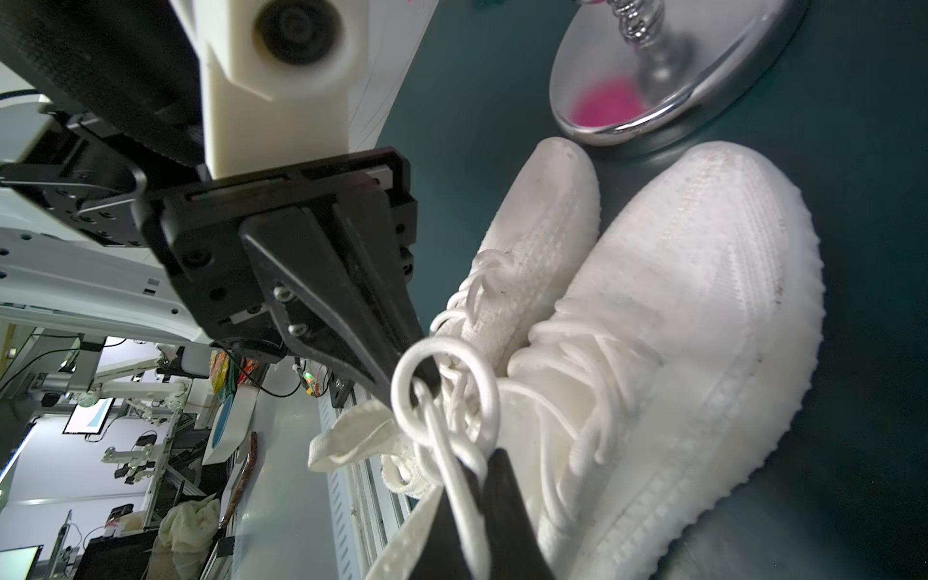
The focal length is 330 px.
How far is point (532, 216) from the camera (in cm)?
21.0
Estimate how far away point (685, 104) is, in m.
0.179
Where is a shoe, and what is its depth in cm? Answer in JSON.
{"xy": [539, 238], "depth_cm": 19.6}
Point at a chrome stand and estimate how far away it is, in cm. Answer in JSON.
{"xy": [684, 53], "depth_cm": 18.4}
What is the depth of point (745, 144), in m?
0.167
